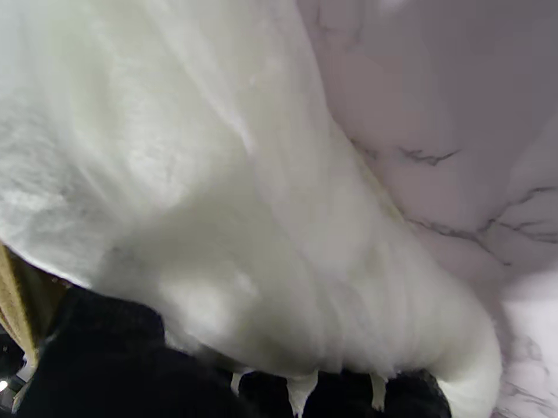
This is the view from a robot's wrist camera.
Looking at this photo, is the point at (383, 87) farther from the camera than the white pillow @ (189, 192)? (yes/no)
Yes.
Looking at this photo, is the point at (60, 199) farther from the camera than the point at (503, 285)? (yes/no)
No.
For this image, determine the depth of the point at (132, 259). Roughly is fine.
Approximately 73 mm.
In this picture, how far from the camera is the point at (34, 145)? Roughly is fine.
Approximately 72 mm.
What distance separates the point at (132, 259) from the white pillow @ (189, 192)? Roughly is fine.
Approximately 21 mm.
How far back from the lens is the point at (393, 368)? Roughly is fine.
Approximately 91 mm.
the depth at the point at (174, 291)? Roughly is fine.
Approximately 75 mm.
What distance separates the point at (174, 291) from the point at (60, 199)? Roughly is fine.
Approximately 34 mm.
